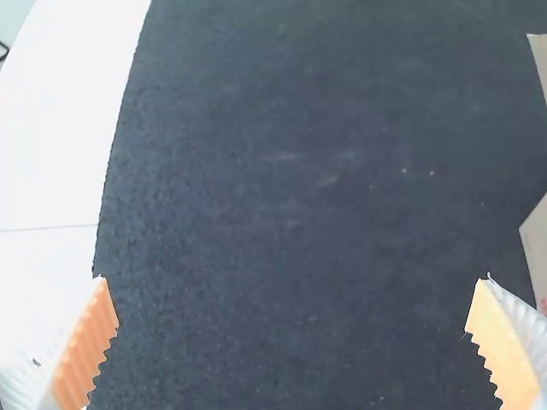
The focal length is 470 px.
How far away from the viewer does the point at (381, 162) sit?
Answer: 16.7 in
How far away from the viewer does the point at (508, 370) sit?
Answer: 3.8 in
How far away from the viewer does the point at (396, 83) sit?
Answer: 18.3 in
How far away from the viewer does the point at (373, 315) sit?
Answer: 14.4 in
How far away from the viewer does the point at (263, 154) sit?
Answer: 17.2 in
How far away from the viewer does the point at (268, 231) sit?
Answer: 15.8 in
